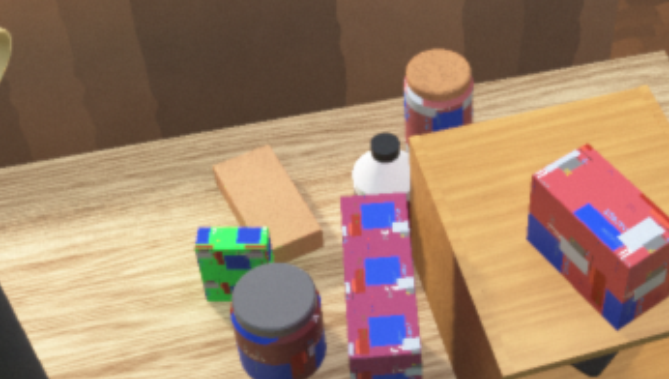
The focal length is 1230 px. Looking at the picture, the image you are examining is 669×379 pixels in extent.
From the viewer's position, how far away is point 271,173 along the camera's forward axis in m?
1.36

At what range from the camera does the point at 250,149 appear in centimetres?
143.3

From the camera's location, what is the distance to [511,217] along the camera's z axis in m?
1.10

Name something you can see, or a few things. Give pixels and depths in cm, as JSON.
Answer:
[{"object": "box", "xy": [383, 339], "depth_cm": 98.7}, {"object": "jar", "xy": [437, 93], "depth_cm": 128.2}]

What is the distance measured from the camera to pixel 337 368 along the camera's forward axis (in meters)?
1.23

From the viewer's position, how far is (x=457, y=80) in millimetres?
1291

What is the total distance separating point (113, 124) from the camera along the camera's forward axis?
5.470 feet

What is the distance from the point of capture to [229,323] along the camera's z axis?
127.7 cm

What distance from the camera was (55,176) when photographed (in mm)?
1424
